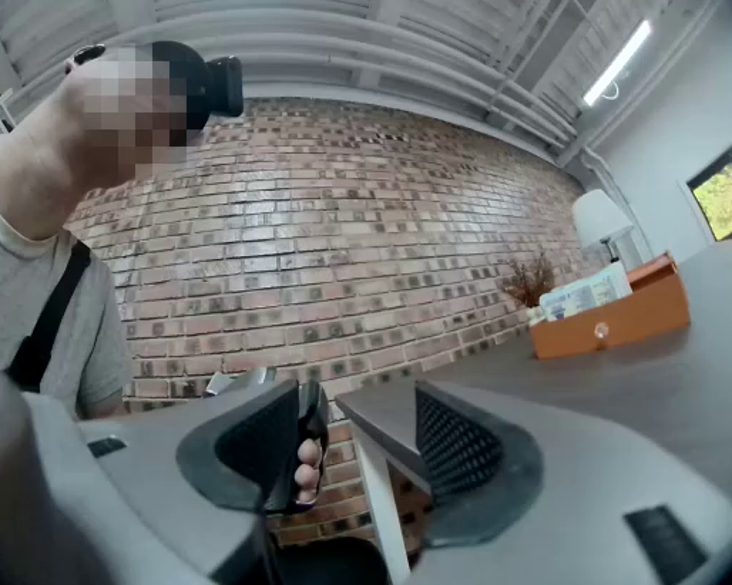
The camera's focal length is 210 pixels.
The 3D distance between the spot at pixel (x=265, y=195) and the spot at pixel (x=420, y=256) comes to 643 mm.
Along the camera's viewing axis, the spot at pixel (x=507, y=217) is 1123 mm out.
In this image, the depth of the spot at pixel (x=380, y=107) is roughly 1200 mm.
When the spot at pixel (x=473, y=426) and the spot at pixel (x=178, y=370) are compared by distance to the camera, the closer is the spot at pixel (x=473, y=426).
The real-world distance between the spot at pixel (x=178, y=370) and the spot at pixel (x=507, y=217) is approximately 1668 mm.
The range from the camera to the spot at pixel (x=265, y=195) is 718 mm.
The distance between the lens and the spot at pixel (x=420, y=256) is 817 mm.
The picture puts the spot at pixel (x=279, y=157) at a depth of 801 mm.
